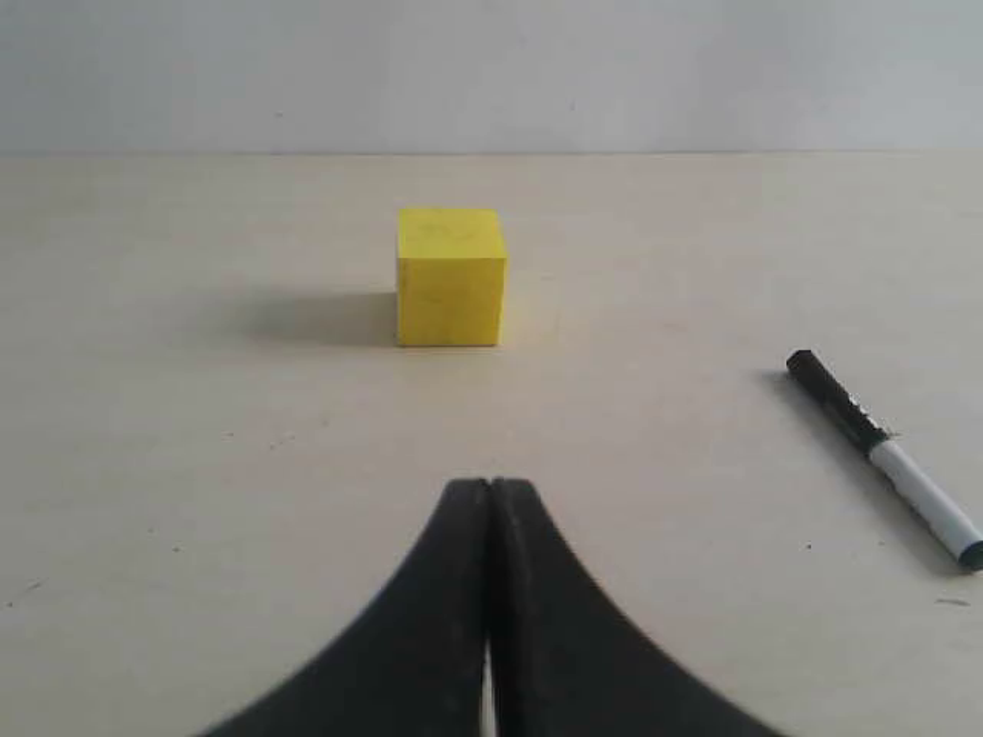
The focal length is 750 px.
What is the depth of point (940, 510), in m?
0.35
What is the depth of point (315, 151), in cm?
65.5
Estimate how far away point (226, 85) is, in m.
0.61
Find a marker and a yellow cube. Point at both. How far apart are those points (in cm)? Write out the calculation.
Marker: pixel (885, 458), depth: about 38.0 cm
Yellow cube: pixel (450, 275), depth: about 41.0 cm
Offset in the image plane: about 23.7 cm
Depth offset = 41.0 - 38.0 = 3.0 cm
Total distance = sqrt(offset in the image plane^2 + depth offset^2) = sqrt(23.7^2 + 3.0^2) = 23.9 cm
